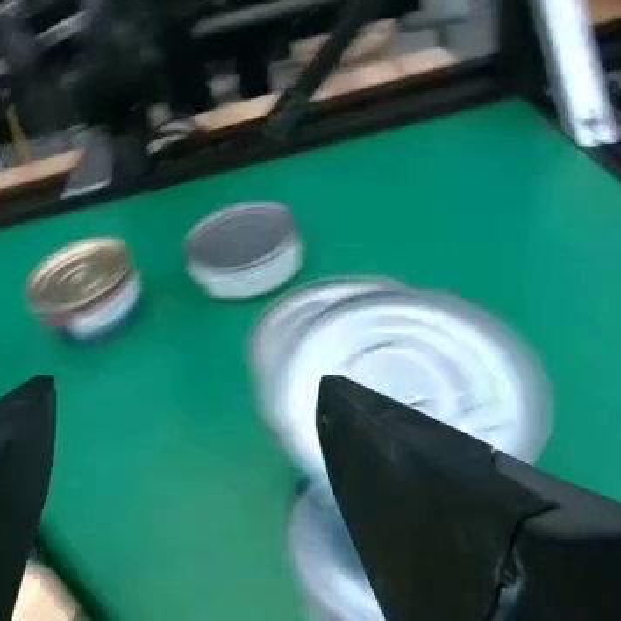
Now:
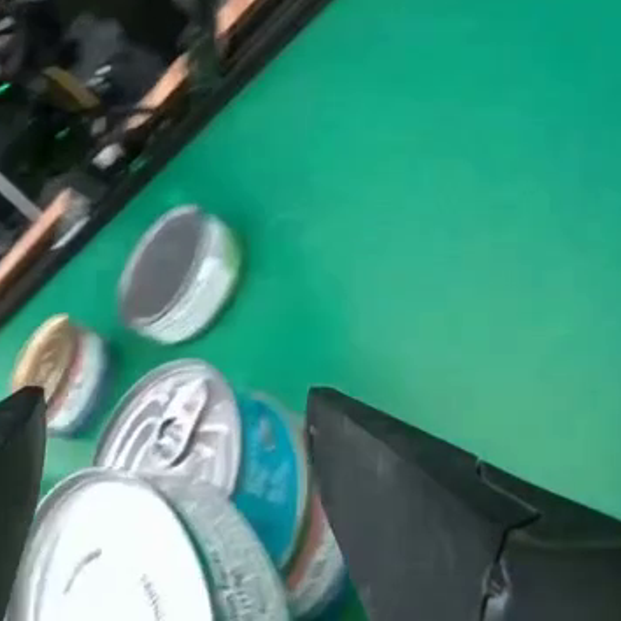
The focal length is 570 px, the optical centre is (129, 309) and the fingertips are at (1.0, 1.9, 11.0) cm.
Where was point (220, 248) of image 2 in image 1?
[301, 241]
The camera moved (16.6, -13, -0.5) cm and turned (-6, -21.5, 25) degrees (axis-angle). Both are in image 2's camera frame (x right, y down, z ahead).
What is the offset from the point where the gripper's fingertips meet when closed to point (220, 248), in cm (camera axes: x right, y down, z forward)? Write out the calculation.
Same point in image 1: (301, 241)
Lens distortion: small
Without the rotation = (301, 241) rotated by (6, 21.5, -25) degrees = (504, 24)
Parallax in x = 504 − 220 = 284 px
Pixels from centre = 504 − 129 = 375 px
Depth = (focal length × move right − pixels from centre × move ahead) / parallax = (570 × 16.6 − 375 × (-0.5)) / 284 = (9462 − (-187.5)) / 284 = 9649.5 / 284 = 34.0 cm
Right of the camera = (x − centre x) × depth / focal length = (220 − 129) × 34.0 / 570 = 5.4 cm
Down from the camera = (y − centre y) × depth / focal length = (248 − 309) × 34.0 / 570 = -3.6 cm
Offset = (right, down, depth) − fingertips = (5.4, -3.6, 34.0) − (1.0, 1.9, 11.0) = (4.4, -5.5, 23.0) cm
If I closed now, would that point be between the fingertips? no
